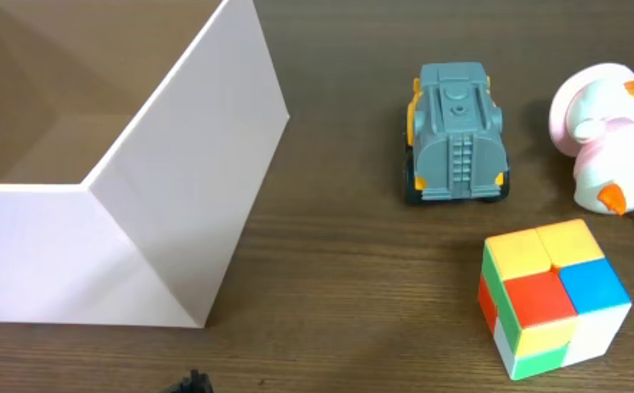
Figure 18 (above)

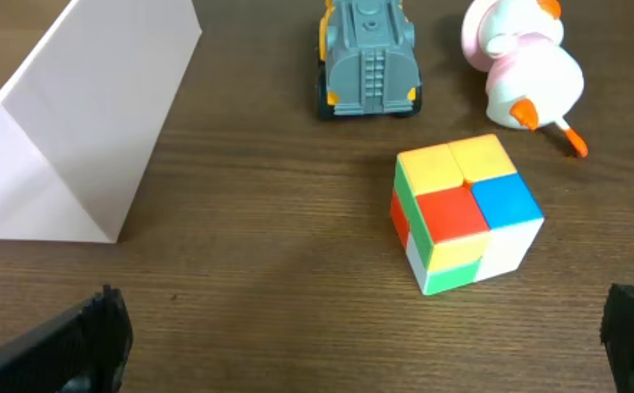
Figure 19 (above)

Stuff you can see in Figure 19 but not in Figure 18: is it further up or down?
Down

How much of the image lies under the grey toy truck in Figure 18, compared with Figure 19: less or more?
Less

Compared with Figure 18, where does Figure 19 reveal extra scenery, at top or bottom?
Bottom

